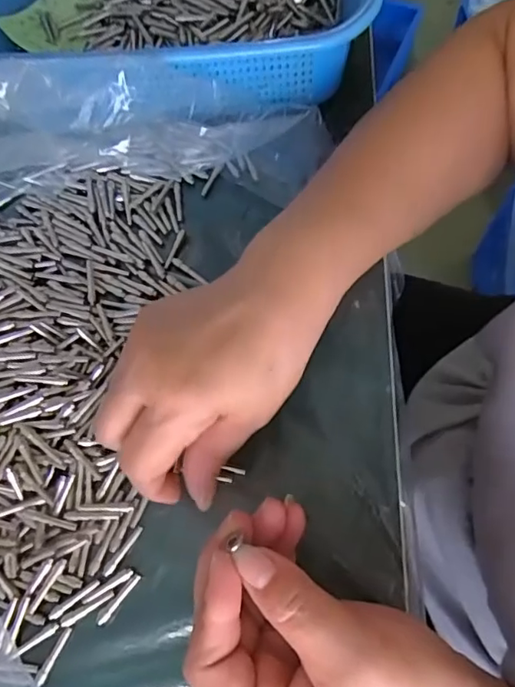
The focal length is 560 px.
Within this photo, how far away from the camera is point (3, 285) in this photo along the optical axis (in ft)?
1.128

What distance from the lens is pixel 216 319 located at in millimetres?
254

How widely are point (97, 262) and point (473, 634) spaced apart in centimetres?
35.2

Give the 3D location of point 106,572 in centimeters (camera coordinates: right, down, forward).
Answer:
(-7.9, 11.9, 28.7)

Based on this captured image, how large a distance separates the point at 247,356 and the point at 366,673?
0.130 metres

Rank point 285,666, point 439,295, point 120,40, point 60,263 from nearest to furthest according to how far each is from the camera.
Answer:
point 285,666 → point 60,263 → point 120,40 → point 439,295

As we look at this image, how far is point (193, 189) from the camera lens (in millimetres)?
376

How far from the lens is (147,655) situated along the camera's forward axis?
27.4 centimetres

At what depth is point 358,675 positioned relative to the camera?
20.0cm

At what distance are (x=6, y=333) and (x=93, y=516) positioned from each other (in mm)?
120

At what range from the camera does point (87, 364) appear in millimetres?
319

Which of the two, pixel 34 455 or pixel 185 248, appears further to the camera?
pixel 185 248

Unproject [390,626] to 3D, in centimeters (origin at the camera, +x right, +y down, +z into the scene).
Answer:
(5.1, 11.1, 21.8)

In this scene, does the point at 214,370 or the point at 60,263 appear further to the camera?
the point at 60,263

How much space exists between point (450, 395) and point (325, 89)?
24.4cm

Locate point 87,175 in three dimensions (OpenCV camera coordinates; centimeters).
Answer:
(-11.7, -11.5, 37.7)

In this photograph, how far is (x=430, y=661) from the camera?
21.4 cm

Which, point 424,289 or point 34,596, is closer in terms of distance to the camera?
point 34,596

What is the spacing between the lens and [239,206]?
36.4 cm

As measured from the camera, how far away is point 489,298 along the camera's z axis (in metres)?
0.562

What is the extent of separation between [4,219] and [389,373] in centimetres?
27.1

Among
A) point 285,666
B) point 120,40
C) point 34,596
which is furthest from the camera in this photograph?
point 120,40

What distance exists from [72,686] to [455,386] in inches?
12.86
